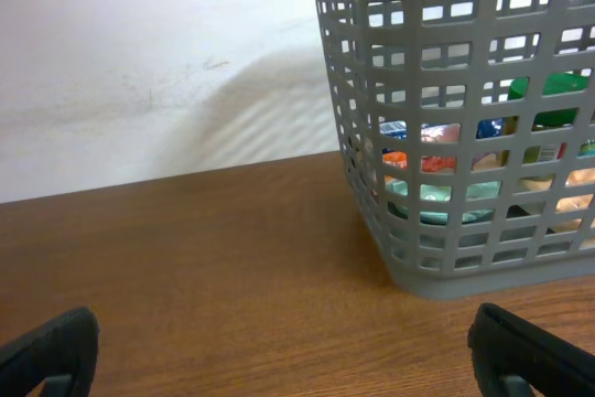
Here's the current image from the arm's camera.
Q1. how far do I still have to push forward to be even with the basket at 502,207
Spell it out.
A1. Six inches.

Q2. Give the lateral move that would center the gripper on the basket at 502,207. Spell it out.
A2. Six inches to the right.

